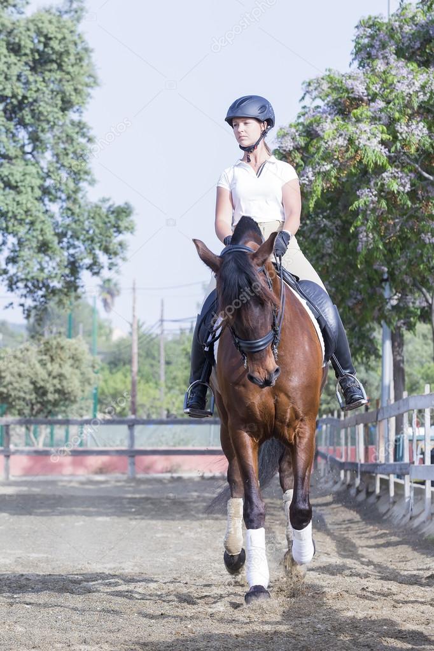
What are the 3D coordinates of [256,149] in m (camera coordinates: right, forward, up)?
(0.30, 6.45, 1.34)

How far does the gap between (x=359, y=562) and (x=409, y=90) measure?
719 cm

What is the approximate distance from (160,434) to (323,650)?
45355mm

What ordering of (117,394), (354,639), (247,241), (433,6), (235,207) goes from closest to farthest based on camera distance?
(354,639)
(247,241)
(235,207)
(433,6)
(117,394)

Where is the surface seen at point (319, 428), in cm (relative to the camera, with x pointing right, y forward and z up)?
(364, 3022, -368)

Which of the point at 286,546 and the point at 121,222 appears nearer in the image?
the point at 286,546

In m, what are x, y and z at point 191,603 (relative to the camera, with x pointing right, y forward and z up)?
(-0.17, 5.84, -1.92)

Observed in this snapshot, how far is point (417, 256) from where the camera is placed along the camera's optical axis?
43.4 feet

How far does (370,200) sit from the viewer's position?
41.3 ft

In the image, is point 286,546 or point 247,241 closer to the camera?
point 247,241

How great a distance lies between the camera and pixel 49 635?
15.7ft

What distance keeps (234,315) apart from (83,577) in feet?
11.0

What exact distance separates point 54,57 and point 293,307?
19.0m

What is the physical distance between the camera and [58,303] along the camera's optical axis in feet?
77.4

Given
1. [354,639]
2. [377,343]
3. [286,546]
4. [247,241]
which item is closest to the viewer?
[354,639]

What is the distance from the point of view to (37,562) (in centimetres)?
838

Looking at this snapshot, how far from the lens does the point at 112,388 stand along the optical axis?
7619cm

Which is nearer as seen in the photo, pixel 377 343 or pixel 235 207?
pixel 235 207

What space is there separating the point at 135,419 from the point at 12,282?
5361mm

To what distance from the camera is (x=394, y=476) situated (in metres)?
13.3

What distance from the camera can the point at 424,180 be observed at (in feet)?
42.5

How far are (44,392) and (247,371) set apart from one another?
1476 inches

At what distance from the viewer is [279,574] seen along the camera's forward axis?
7297mm
